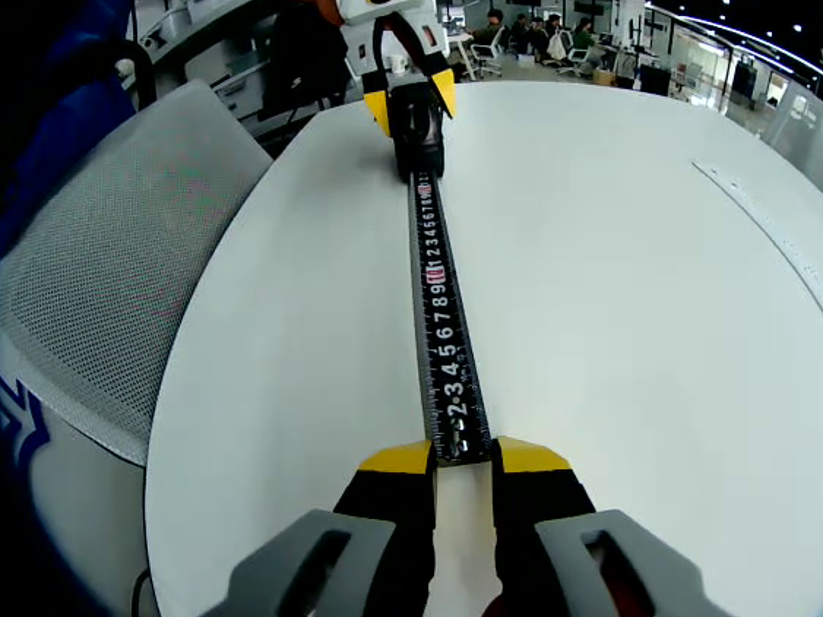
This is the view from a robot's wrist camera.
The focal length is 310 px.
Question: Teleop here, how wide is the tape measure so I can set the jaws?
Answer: 2.4cm

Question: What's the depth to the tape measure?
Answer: 12.4cm

